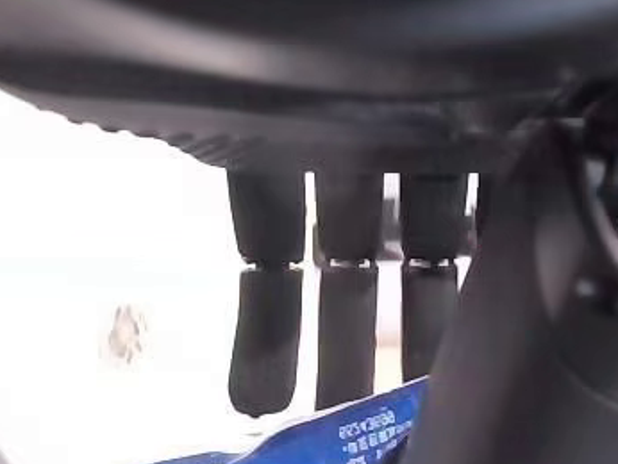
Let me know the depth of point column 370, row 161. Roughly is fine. 81 mm
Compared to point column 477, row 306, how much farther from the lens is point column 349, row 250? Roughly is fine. 101 mm
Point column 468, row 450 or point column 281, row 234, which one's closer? point column 468, row 450
